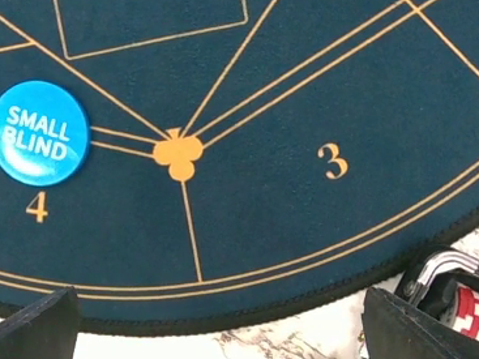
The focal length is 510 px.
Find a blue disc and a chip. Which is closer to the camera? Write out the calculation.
Blue disc: at (39, 125), depth ~ 24.6 cm
Chip: at (474, 315), depth ~ 20.7 cm
Compare the depths: 20.7 < 24.6
Closer: chip
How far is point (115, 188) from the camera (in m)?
0.25
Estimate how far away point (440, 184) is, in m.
0.24
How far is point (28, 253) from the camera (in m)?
0.26
